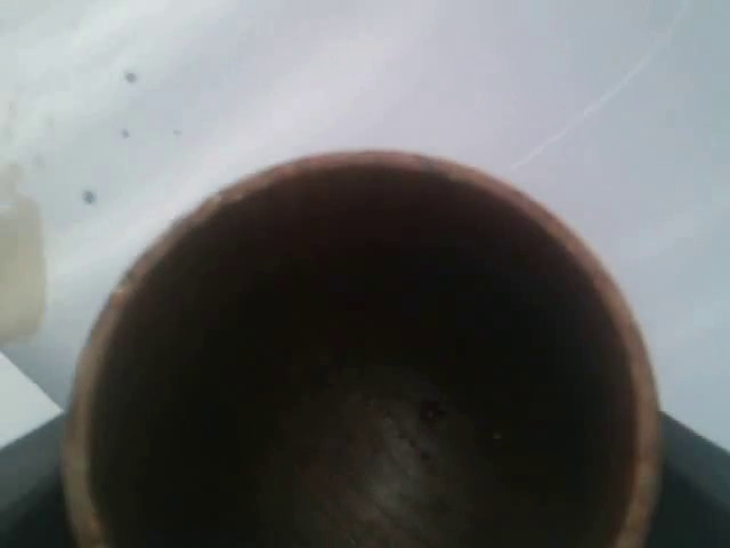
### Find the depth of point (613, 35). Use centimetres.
35.8

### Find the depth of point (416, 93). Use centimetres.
40.1

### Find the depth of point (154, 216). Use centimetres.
47.0

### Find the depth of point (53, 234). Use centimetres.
50.0

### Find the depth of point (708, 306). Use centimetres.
35.0

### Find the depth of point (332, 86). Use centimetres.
41.9

